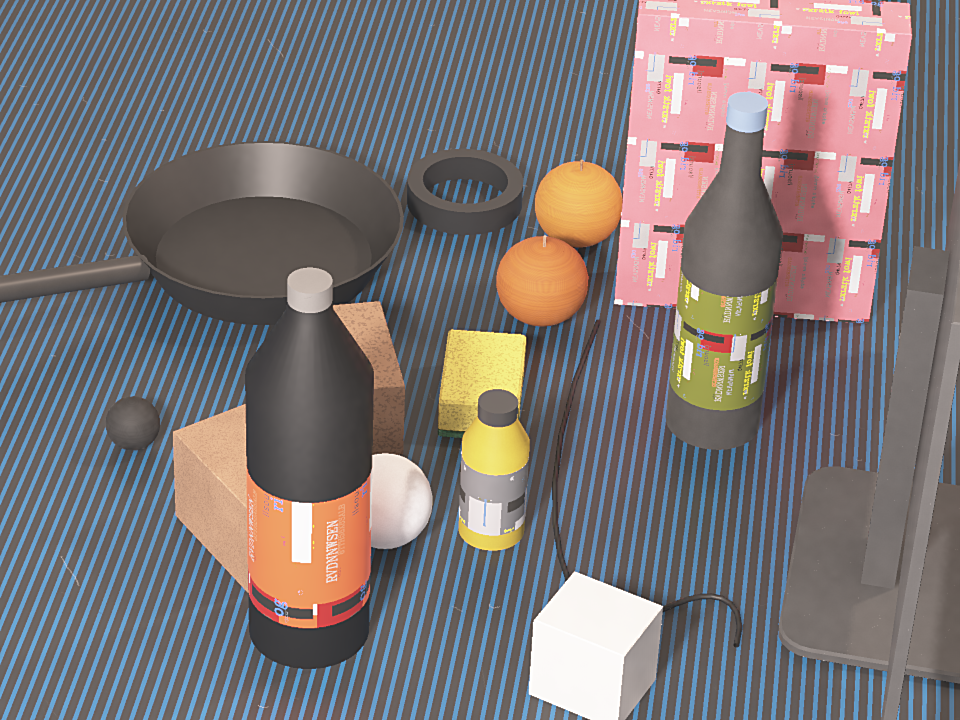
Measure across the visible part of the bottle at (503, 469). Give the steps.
Physical size ≈ 4.9 cm
Opposite edges: (461, 467), (527, 471)
Size in the image = √((527 − 461)² + (471 − 467)²) = 66 px
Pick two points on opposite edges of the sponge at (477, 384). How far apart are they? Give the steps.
Physical size ≈ 6.4 cm
Opposite edges: (441, 382), (521, 388)
Size in the image = √((521 − 441)² + (388 − 382)²) = 80 px
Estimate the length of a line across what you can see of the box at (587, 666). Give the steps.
Physical size ≈ 9.2 cm
Opposite edges: (570, 710), (619, 589)
Size in the image = √((619 − 570)² + (710 − 589)²) = 131 px
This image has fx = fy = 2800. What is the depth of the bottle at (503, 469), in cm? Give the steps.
Depth = focal length × physical size ÷ size in the image = 2800 × 4.9 ÷ 66 = 207.9 cm
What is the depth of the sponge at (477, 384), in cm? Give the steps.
Depth = focal length × physical size ÷ size in the image = 2800 × 6.4 ÷ 80 = 224.0 cm
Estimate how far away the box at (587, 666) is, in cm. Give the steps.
Depth = focal length × physical size ÷ size in the image = 2800 × 9.2 ÷ 131 = 196.6 cm
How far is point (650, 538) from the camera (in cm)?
214.4
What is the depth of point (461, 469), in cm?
210.5
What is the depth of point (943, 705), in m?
2.008
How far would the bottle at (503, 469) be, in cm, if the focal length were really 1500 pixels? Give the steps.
Depth = focal length × physical size ÷ size in the image = 1500 × 4.9 ÷ 66 = 111.4 cm
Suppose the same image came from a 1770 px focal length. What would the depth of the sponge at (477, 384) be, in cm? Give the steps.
Depth = focal length × physical size ÷ size in the image = 1770 × 6.4 ÷ 80 = 141.6 cm
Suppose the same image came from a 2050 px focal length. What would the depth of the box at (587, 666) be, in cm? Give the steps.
Depth = focal length × physical size ÷ size in the image = 2050 × 9.2 ÷ 131 = 144.0 cm
